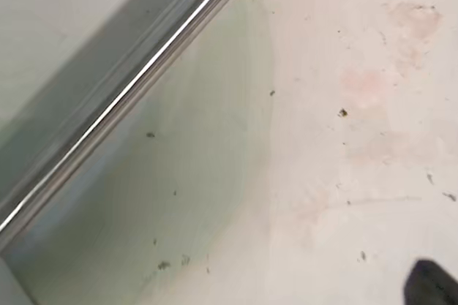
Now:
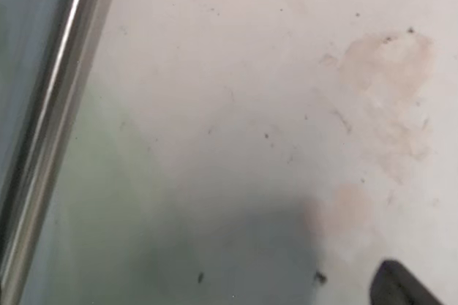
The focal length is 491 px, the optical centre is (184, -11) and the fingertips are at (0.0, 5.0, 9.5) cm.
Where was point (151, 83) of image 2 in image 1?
out of view
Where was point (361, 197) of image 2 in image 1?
[380, 78]
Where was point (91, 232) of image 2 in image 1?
[212, 48]
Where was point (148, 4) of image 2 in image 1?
out of view
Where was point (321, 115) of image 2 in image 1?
[372, 31]
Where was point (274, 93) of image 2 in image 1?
[350, 12]
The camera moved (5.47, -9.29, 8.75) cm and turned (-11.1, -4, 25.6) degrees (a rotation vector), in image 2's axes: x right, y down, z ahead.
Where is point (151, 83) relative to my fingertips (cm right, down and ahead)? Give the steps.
In image 1: out of view, so can't triangulate
Estimated depth ≈ 13.5 cm
Right of the camera ≈ -0.9 cm
Down from the camera ≈ 2.4 cm
Offset = (right, down, depth) - fingertips = (-0.9, 2.4, 13.5) - (0.0, 5.0, 9.5) = (-0.9, -2.6, 4.0) cm
Is that point where the fingertips would close? no
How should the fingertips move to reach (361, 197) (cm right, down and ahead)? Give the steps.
In image 1: (380, 78)
Lens distortion: small
Corrected for the turn = (380, 78) rotated by (11.1, 4, -25.6) degrees = (419, -118)
Shift in y = -118 - 197 = -315 px
Pixels from centre = -118 - (-11) = -107 px
Depth = (focal length * move down - pixels from centre * move ahead) / shift = (491 * (-9.29) - (-107) * 8.75) / (-315) = (-4561.39 - (-936.25)) / (-315) = -3625.14 / (-315) = 11.5 cm
Right of the camera ≈ 4.2 cm
Down from the camera ≈ 4.5 cm
Offset = (right, down, depth) - fingertips = (4.2, 4.5, 11.5) - (0.0, 5.0, 9.5) = (4.2, -0.5, 2.0) cm
Is that point where the fingertips would close? no
